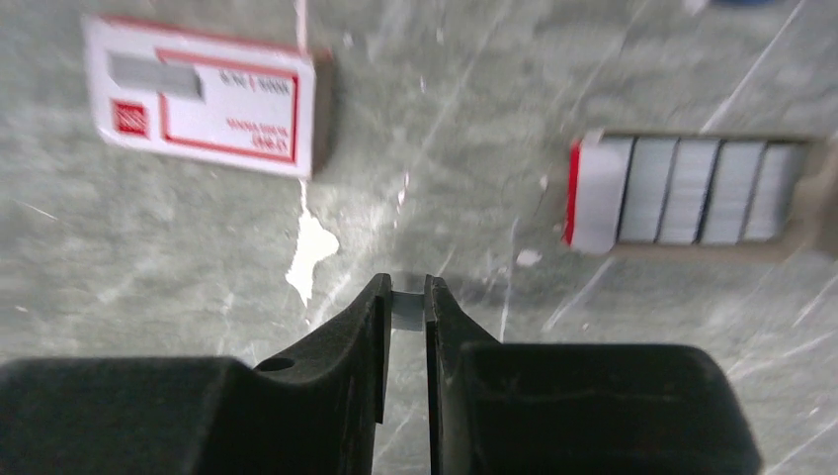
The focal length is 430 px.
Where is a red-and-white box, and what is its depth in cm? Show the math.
Location: (202, 99)
Endpoints: (193, 158), (214, 35)
Span in pixels = sqrt((214 - 193)**2 + (158 - 35)**2) = 125 px
Physical span ~ 3.8 cm
Depth = focal length * physical span / span in pixels = 430 * 3.8 / 125 = 13.1 cm
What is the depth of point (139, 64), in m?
0.126
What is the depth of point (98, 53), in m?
0.125
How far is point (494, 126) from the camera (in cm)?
14.2
